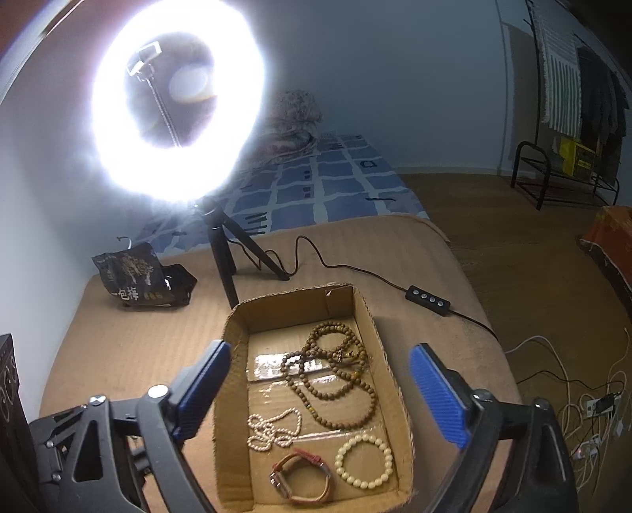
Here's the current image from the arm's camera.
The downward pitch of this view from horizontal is 38 deg.
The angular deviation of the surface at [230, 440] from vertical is 12 deg.
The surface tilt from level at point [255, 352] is 2 deg.
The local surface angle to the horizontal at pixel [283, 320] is 81 deg.
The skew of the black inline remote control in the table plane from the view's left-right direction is 41 deg.
